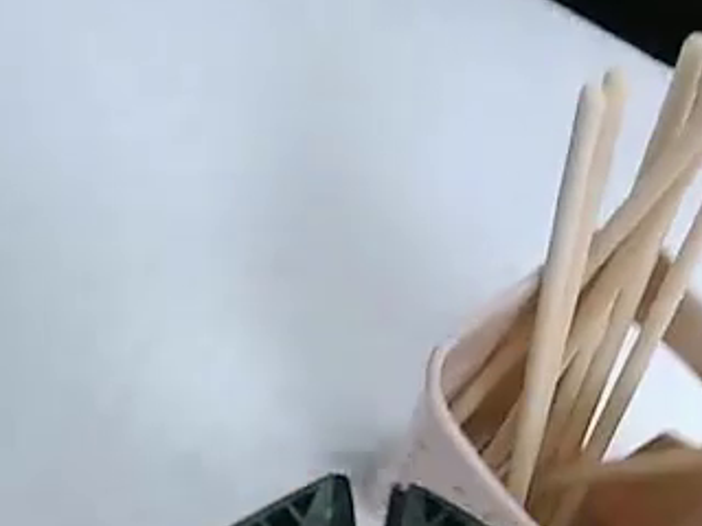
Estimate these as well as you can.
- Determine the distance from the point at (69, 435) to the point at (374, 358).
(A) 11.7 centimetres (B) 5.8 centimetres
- A
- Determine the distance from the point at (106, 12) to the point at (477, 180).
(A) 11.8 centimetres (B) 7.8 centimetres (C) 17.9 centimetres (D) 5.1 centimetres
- C
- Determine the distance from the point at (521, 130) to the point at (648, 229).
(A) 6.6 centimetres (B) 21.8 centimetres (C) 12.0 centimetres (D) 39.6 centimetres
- B
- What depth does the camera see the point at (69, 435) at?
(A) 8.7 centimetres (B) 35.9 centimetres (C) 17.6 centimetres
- B
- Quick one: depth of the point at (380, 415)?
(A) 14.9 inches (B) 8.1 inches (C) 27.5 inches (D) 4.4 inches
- A
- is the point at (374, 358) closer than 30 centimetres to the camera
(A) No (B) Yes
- A
